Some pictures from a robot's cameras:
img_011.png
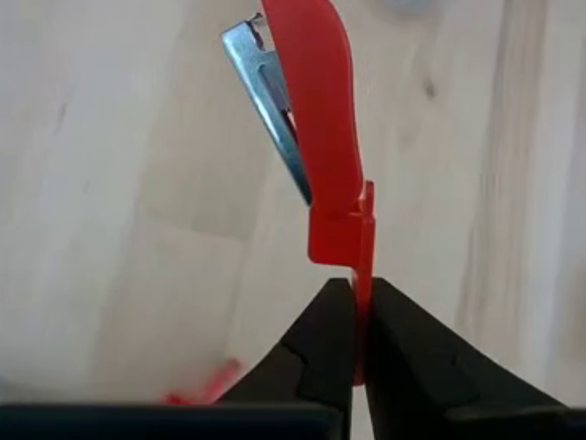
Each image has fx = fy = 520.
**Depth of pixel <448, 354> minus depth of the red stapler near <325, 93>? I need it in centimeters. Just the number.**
-2.3

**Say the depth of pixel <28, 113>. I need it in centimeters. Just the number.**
20.0

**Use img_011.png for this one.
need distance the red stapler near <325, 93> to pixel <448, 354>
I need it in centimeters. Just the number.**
5.0

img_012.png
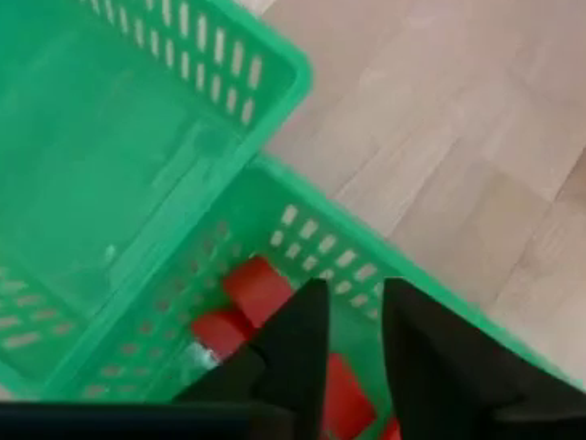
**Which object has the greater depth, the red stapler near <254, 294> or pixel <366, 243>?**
red stapler near <254, 294>

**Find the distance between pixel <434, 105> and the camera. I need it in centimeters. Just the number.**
21.3

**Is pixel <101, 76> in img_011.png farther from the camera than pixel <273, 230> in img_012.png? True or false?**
True

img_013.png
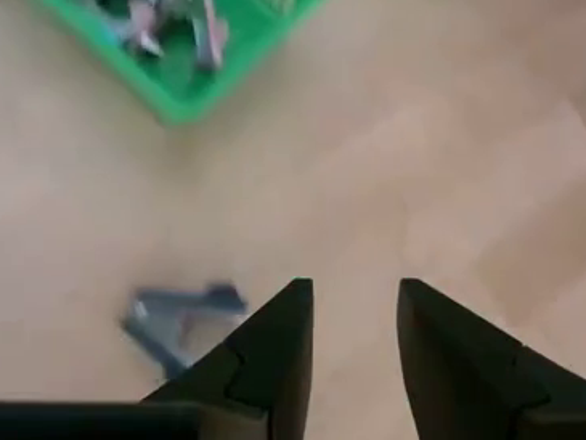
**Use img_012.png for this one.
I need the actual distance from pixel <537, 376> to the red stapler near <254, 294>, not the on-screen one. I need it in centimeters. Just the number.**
12.2

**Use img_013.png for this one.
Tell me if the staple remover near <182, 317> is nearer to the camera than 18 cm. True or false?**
False

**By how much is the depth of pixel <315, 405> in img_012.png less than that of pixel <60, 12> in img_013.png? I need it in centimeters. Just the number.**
13.8

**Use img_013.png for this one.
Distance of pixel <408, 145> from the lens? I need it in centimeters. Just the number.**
29.7

